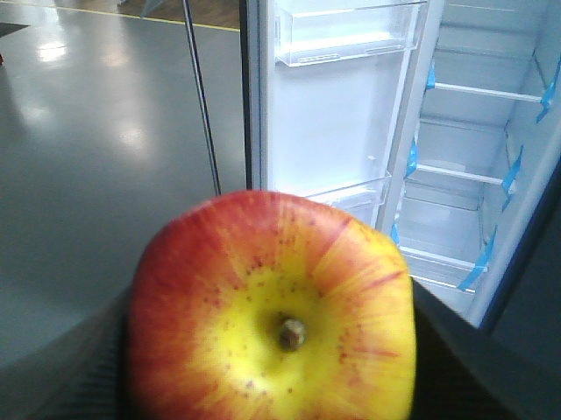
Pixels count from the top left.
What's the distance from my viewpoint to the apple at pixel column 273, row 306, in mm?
Approximately 90 mm.
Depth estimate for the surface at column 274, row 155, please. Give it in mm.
Approximately 903 mm.
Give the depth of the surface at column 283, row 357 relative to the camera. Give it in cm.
Approximately 9.1 cm.
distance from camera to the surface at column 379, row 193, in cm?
Approximately 108.6 cm.
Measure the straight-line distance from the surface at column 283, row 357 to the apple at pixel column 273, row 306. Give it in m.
Approximately 0.011 m.
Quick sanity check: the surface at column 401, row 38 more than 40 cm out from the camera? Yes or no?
Yes.
